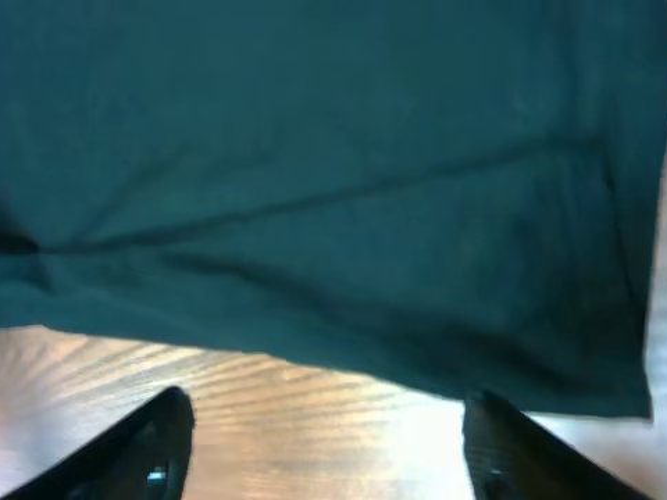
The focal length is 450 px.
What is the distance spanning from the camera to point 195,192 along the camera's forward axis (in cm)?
27.4

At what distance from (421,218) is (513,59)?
78mm

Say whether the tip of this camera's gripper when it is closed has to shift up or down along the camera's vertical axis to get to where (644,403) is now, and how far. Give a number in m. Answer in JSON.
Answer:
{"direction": "down", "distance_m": 0.033}

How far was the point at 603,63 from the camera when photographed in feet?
0.556

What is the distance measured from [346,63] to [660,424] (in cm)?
21.6

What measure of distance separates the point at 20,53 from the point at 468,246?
1.062 ft

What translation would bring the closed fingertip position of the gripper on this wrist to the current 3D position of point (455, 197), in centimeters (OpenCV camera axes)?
(5.8, -5.8, 11.3)

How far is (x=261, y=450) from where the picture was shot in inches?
12.63

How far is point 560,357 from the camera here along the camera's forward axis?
208 millimetres

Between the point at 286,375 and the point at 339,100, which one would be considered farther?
the point at 286,375

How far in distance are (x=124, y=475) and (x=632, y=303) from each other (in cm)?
19.9

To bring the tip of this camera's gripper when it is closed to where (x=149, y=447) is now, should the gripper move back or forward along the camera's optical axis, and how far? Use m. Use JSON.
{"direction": "back", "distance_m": 0.021}

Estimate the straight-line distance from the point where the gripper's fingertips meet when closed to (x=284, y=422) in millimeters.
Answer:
226

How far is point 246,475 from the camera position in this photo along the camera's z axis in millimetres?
336

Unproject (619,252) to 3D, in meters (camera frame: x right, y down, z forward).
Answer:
(0.118, 0.001, 0.186)

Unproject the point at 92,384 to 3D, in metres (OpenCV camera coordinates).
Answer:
(-0.212, 0.118, 0.392)

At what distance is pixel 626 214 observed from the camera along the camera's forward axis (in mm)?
181

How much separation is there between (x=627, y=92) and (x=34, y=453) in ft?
1.997

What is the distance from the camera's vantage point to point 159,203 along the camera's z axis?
0.289 meters

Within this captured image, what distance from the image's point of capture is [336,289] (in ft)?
0.817

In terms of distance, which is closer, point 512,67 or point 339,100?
point 512,67

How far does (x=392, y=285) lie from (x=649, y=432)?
13.2 centimetres

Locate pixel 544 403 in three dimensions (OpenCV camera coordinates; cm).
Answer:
(10.0, 7.3, 21.4)

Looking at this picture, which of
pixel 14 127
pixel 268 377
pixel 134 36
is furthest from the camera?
pixel 14 127

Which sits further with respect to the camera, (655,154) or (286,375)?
(286,375)

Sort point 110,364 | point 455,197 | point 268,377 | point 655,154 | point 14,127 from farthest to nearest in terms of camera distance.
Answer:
1. point 110,364
2. point 14,127
3. point 268,377
4. point 455,197
5. point 655,154

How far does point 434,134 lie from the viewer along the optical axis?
0.204 metres
